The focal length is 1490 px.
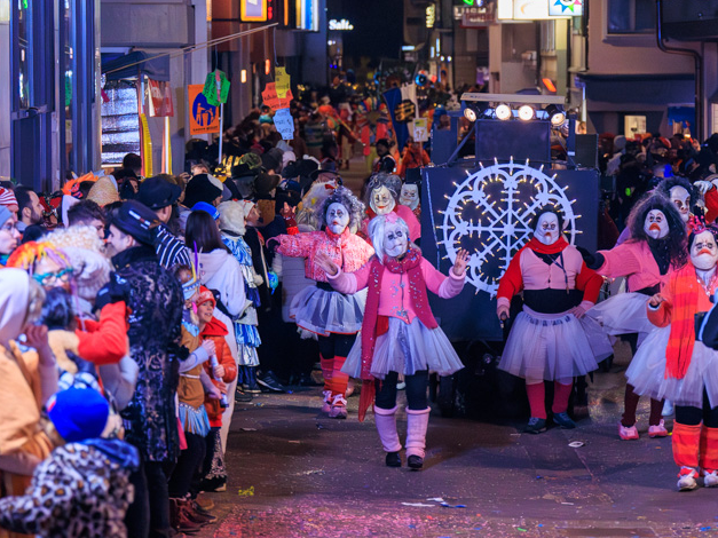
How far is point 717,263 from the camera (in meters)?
10.4

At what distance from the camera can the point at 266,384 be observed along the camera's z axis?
14.2m

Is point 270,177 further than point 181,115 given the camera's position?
No

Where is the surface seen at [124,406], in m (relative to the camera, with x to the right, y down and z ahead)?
(-1.11, 0.66, 7.15)

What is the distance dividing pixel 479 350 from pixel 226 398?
373 centimetres

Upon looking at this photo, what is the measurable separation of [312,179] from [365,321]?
23.4 feet

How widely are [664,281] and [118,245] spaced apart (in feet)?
15.0

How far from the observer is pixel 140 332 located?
24.1 ft

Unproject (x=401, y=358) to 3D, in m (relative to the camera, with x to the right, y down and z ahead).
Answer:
(0.30, 0.64, 10.61)

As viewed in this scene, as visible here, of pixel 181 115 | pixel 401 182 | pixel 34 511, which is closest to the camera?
pixel 34 511

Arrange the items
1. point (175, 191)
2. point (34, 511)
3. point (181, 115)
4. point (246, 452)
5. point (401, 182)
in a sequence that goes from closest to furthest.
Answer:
point (34, 511)
point (175, 191)
point (246, 452)
point (401, 182)
point (181, 115)

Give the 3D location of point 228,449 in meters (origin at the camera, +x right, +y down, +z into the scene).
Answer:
(-0.98, 1.36, 11.31)

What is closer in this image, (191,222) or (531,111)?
(191,222)

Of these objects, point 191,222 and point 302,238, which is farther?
point 302,238

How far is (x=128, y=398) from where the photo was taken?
7.00 m

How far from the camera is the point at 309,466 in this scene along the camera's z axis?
10736mm

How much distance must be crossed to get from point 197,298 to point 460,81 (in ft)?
221

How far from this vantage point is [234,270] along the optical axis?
1096cm

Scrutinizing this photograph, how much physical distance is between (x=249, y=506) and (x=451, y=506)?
1.31m

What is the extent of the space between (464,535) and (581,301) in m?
3.54

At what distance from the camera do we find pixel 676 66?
3655 centimetres

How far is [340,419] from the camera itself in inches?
498

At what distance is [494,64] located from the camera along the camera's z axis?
56.6 m
